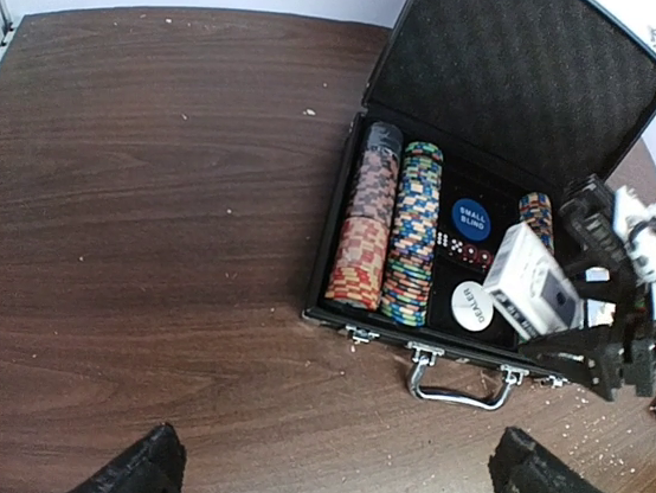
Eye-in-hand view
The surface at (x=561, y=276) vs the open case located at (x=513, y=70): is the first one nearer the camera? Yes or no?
yes

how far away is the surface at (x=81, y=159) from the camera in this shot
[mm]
306 mm or so.

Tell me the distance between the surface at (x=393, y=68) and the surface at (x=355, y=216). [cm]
Roughly 15.2 cm in a straight line.

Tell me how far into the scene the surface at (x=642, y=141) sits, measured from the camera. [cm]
It's 64.2 cm away.

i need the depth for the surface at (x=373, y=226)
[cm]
Maybe 30.9 cm.

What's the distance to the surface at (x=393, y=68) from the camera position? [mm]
Maybe 345 mm.

